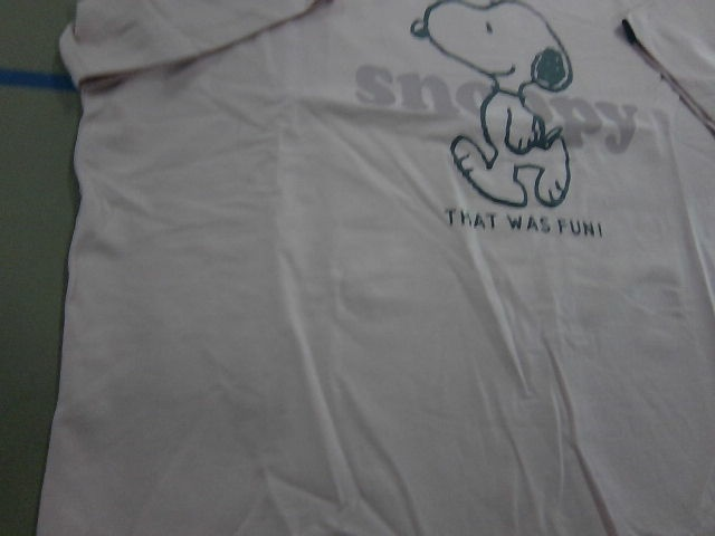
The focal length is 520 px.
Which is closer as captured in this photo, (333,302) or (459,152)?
(333,302)

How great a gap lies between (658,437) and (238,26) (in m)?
0.348

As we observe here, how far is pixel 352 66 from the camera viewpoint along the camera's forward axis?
32.4 cm

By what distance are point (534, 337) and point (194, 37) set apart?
0.862 feet

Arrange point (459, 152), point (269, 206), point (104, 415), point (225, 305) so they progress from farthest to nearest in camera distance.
1. point (459, 152)
2. point (269, 206)
3. point (225, 305)
4. point (104, 415)

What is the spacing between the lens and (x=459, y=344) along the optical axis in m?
0.287

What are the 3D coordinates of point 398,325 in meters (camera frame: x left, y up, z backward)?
(-0.022, -0.029, -0.279)

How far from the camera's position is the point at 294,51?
1.034ft

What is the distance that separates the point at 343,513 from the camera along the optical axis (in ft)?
0.796

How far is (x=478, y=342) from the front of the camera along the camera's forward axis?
29.2 centimetres

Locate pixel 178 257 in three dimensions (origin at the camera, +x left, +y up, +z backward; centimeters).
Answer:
(8.9, 0.7, -25.8)

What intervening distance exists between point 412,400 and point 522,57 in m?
0.254

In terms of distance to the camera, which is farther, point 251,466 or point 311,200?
point 311,200

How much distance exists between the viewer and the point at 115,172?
0.264 metres

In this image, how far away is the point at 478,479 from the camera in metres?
0.267

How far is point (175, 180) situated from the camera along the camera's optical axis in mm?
270

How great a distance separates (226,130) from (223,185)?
0.035 meters

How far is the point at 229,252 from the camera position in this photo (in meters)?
0.265

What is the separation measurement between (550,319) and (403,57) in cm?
19.0

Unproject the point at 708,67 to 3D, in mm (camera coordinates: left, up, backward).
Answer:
(-285, 166, -419)

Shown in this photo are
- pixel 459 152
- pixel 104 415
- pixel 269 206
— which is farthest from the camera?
pixel 459 152

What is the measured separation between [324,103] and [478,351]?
17.0 centimetres

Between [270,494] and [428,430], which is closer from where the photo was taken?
[270,494]
